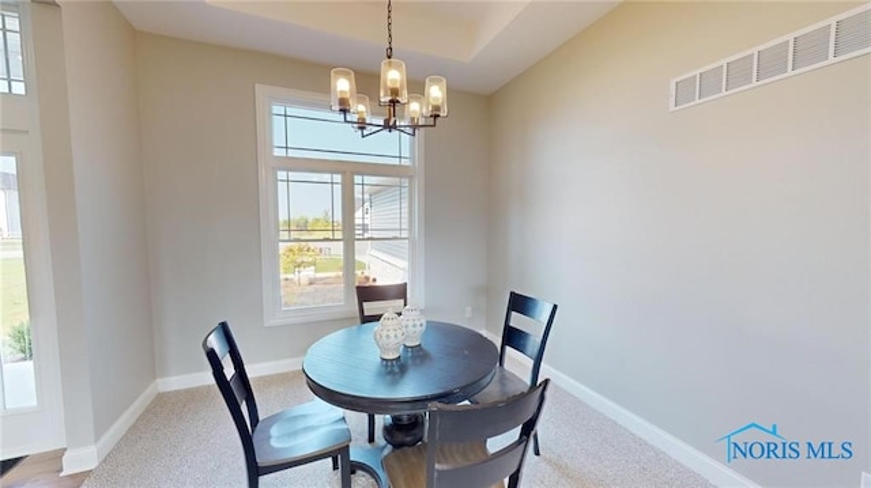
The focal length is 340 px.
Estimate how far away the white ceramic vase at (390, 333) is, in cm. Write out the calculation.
Endpoints: (389, 311), (389, 360)
Actual size ≈ 23.8 cm
Apparent size = 360 - 311 = 49 px
Depth = focal length * actual size / apparent size = 340 * 23.8 / 49 = 165.1 cm
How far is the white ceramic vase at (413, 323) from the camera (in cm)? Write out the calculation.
Endpoints: (410, 304), (414, 346)
Actual size ≈ 22.8 cm
Apparent size = sqrt((414 - 410)^2 + (346 - 304)^2) = 42 px
Depth = focal length * actual size / apparent size = 340 * 22.8 / 42 = 184.6 cm
